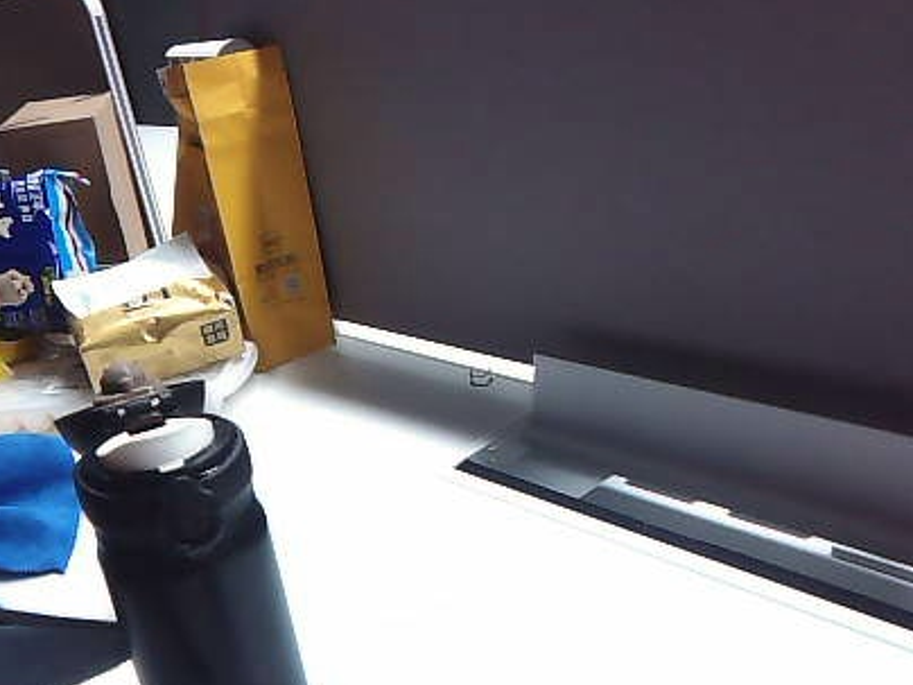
(1) To place the yellow bag at (x=249, y=191) at the metal channel at (x=787, y=496), which direction across the image would it travel, left or right?
Options: left | right
Solution: right
(2) To get to the pale spout at (x=143, y=448) in this view, which way must the metal channel at (x=787, y=496) slide, left or right?
Options: left | right
Solution: left
(3) Is the yellow bag at (x=249, y=191) too wide to fit in a gripper that opens to 200 mm?
Options: Yes | No
Solution: No
(4) On screen, must the yellow bag at (x=249, y=191) move down or up to reach the metal channel at (x=787, y=496)?
Options: up | down
Solution: down
